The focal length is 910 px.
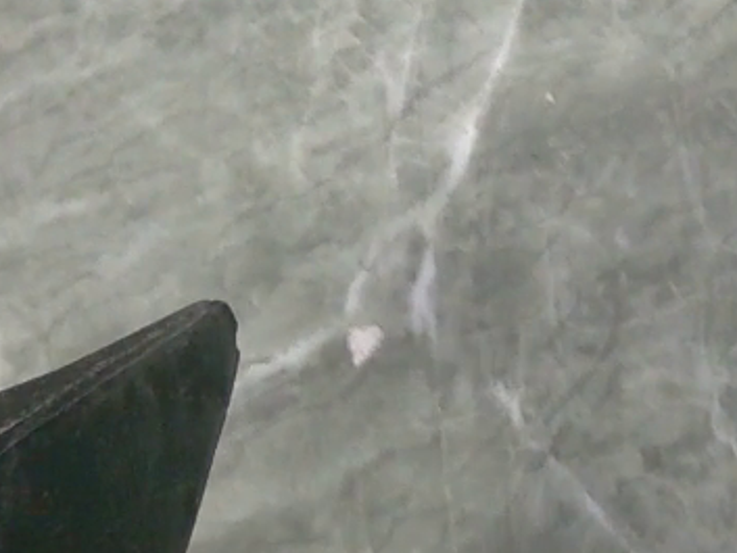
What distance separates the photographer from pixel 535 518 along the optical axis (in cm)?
19.2

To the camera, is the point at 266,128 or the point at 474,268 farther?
the point at 266,128

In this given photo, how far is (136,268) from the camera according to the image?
0.742 feet

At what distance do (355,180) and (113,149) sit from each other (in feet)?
0.203

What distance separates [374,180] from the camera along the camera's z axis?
23.0 centimetres

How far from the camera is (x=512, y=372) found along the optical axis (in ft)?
0.675

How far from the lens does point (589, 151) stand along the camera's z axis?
0.227 m

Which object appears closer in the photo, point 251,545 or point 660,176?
point 251,545

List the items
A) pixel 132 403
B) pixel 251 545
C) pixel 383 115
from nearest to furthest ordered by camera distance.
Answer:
pixel 132 403 < pixel 251 545 < pixel 383 115

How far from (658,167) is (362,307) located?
8.3 cm

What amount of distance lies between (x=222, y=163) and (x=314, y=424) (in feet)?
0.236

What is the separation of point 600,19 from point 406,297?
98 mm

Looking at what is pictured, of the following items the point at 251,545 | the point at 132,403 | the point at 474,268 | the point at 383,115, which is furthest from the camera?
the point at 383,115

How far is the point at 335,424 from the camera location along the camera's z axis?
206 millimetres

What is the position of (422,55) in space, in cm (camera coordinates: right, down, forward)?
(1.5, -6.0, 24.4)

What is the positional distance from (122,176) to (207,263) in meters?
0.034

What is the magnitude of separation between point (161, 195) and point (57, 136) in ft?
0.109

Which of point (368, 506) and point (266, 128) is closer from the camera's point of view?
point (368, 506)

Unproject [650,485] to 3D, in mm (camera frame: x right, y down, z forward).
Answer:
(61, 45, 192)

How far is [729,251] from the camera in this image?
0.212 m

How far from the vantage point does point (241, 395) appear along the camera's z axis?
21.1cm

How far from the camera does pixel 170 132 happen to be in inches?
9.50

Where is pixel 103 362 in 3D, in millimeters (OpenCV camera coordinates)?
(-32, 10, 122)
